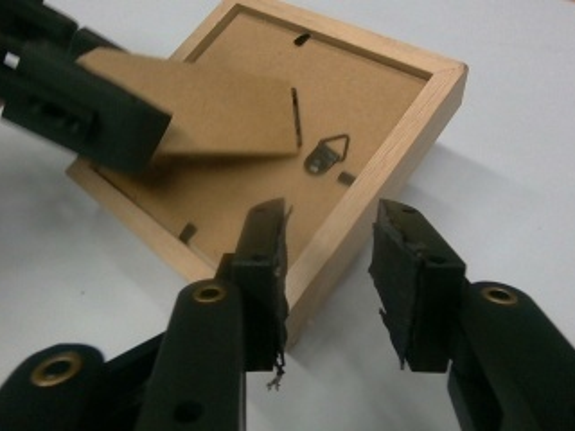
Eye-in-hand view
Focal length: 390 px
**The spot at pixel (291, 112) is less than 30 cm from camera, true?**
yes

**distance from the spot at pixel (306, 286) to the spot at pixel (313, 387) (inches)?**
roughly 1.5 in

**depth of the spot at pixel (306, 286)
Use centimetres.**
roughly 12.2 cm

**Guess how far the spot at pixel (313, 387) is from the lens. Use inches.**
roughly 5.3 in

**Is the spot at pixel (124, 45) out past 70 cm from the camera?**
no

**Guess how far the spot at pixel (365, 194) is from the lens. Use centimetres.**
roughly 13.0 cm

